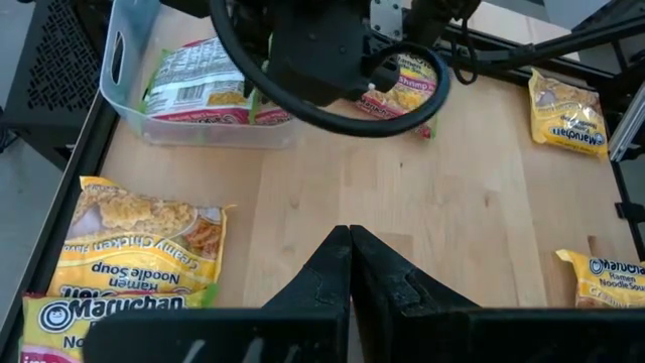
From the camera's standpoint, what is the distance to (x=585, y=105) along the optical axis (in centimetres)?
51.5

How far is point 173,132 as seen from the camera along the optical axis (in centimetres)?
32.8

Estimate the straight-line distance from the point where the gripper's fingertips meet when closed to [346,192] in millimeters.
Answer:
283

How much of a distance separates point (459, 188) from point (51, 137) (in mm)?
739

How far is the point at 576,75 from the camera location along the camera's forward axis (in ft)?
1.87

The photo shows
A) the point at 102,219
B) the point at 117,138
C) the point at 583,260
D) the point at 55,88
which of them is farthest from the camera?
the point at 55,88

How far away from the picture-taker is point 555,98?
0.52 metres

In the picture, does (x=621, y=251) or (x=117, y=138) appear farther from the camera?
(x=621, y=251)

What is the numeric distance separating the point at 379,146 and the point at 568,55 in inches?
17.42

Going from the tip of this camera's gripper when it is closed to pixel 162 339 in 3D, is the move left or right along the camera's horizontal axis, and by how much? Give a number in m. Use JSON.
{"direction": "left", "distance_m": 0.028}

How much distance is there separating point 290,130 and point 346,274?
1.002 feet

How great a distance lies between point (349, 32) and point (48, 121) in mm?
655

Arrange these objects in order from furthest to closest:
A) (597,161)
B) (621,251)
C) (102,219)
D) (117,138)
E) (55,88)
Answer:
(55,88) > (597,161) > (621,251) > (117,138) > (102,219)

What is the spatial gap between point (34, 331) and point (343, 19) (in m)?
0.30

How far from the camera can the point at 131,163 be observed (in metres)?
0.34

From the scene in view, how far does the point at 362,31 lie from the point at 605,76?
1.947ft

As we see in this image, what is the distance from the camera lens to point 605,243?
471 millimetres

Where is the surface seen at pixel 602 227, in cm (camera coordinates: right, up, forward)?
(41.3, -6.3, 48.1)

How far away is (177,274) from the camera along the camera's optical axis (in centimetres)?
28.6

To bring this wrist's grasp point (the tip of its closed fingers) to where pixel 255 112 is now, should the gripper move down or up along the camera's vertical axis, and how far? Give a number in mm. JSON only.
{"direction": "up", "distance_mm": 88}

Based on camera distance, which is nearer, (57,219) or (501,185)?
(57,219)

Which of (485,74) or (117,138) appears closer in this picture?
(117,138)

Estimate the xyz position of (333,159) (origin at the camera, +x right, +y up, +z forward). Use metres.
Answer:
(0.010, 0.031, 0.402)

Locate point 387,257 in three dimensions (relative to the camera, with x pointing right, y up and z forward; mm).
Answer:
(15, -17, 79)

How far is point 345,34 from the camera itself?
0.618 ft

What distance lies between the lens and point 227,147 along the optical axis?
371 mm

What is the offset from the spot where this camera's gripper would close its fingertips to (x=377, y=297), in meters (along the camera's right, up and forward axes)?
(0.002, -0.007, -0.034)
